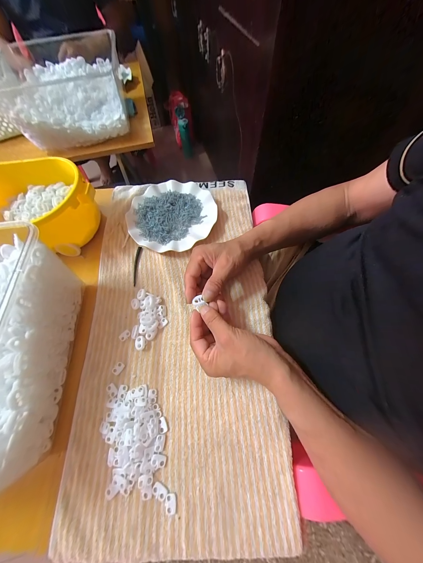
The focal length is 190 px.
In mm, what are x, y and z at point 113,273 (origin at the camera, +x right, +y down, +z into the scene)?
(-190, -16, 363)

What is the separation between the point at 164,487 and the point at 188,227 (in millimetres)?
402

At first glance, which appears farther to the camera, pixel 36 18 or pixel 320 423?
pixel 36 18

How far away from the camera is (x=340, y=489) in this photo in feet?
0.625

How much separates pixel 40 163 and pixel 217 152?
1661 millimetres

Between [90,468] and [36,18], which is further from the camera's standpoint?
[36,18]

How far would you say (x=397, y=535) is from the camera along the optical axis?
173mm

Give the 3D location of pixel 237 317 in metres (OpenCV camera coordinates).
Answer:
(0.044, 0.062, 0.321)

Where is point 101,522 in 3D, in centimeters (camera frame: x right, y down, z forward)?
(-13.1, 28.7, 22.4)

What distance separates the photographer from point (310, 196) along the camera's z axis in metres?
0.355

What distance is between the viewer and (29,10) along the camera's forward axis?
69.6 centimetres

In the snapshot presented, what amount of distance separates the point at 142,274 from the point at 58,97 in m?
0.580

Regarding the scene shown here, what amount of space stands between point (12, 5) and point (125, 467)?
4.791 ft

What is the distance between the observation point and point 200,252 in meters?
0.283

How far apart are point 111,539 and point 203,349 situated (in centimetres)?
23.6

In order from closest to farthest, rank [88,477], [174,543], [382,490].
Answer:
1. [382,490]
2. [174,543]
3. [88,477]

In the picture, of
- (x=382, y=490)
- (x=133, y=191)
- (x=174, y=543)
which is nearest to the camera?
(x=382, y=490)

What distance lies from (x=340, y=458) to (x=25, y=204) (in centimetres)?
63.2

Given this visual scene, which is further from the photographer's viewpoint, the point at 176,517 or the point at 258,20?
the point at 258,20

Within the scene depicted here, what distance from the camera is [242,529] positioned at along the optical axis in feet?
0.709

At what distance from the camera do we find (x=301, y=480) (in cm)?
23.2

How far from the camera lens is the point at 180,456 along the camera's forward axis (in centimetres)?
24.6

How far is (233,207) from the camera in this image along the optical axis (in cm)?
42.3
